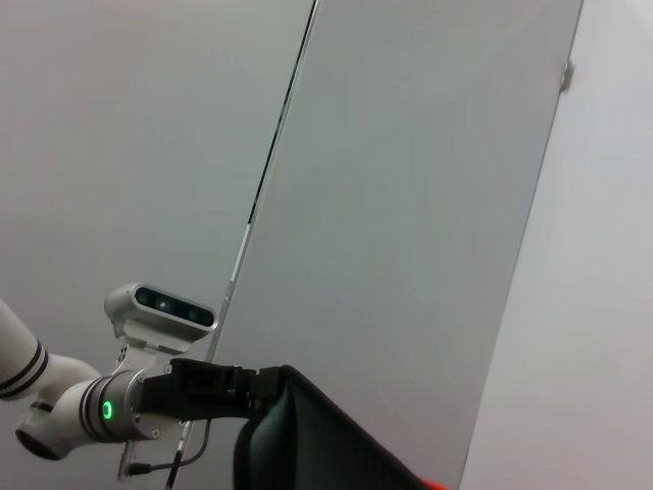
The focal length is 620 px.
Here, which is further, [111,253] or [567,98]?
[567,98]

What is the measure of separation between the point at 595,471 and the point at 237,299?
0.460 m

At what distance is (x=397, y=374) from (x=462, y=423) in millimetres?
128

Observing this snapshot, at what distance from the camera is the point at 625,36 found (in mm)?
865

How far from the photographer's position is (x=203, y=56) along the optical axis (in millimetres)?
748

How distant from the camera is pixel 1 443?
68.6cm

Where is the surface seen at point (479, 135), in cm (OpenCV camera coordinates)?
(20.4, -15.7, 86.9)

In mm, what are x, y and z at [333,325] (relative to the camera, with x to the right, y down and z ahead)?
(0, 101, 799)

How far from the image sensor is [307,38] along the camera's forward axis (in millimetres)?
783

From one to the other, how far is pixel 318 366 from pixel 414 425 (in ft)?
0.537

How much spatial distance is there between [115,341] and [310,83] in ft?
1.292

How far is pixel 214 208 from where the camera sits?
758mm

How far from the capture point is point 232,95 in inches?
29.95

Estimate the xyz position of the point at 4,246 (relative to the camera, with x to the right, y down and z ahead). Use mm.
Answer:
(-361, -1, 684)

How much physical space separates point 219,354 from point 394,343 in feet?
0.761

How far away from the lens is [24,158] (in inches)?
27.14

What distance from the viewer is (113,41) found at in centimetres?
71.5

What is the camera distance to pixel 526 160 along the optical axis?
0.899 meters

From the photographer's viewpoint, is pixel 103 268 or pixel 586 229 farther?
pixel 586 229

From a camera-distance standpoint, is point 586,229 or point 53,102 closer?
point 53,102

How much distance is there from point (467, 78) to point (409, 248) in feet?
0.823
